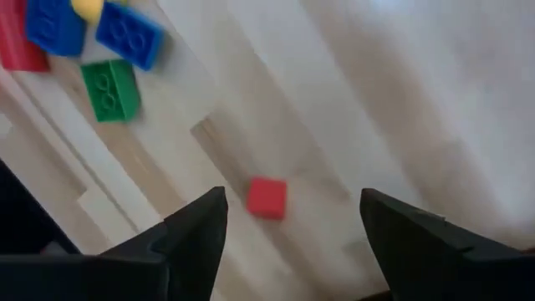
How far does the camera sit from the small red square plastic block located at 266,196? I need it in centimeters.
22.7

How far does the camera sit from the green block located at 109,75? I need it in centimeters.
21.4

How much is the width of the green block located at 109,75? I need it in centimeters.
3.7

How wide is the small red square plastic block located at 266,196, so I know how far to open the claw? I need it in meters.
0.031

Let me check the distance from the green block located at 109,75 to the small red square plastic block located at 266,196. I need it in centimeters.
16.0

